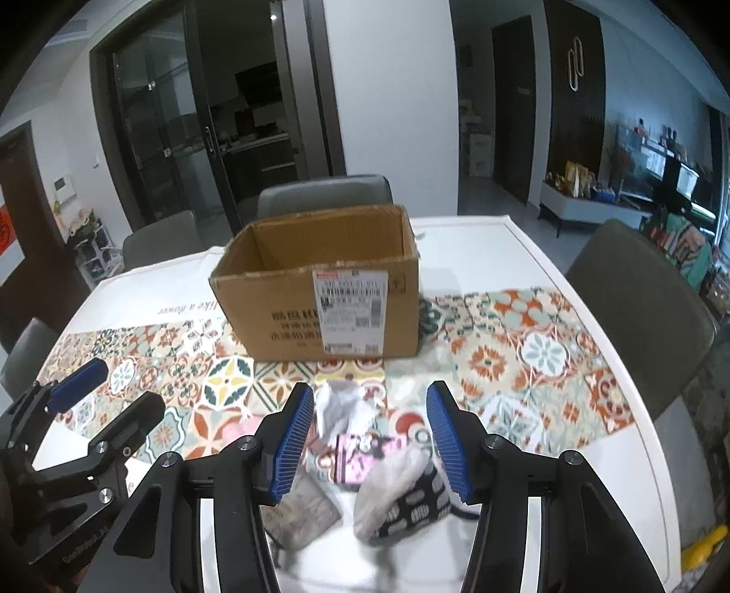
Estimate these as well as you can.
Q1. Roughly how far is the black-and-white patterned sock at (x=411, y=502) from the open box at (x=320, y=292) in the actual scene in centimeters?
A1. 21.6 cm.

Q2. The spot at pixel (x=455, y=382) is further than the black-and-white patterned sock at (x=411, y=502) by how much in centimeters?
A2. 13.8 cm.

Q3. Checking: how far is the open box at (x=320, y=292) from my camera right now in centimeters?
A3. 28.5 cm.

Q4. What's the as-the-crow-flies distance from the spot at pixel (x=385, y=78) to the spot at pixel (x=604, y=304) in centimeters?
A4. 128.2 cm.

Q5. From the camera, how far is the spot at pixel (x=239, y=448) in centimeters?
A5. 7.2 cm.

Q6. Compute the depth of the spot at pixel (x=385, y=78) in camera coordinates. (in centimeters)
A6. 96.8 cm.

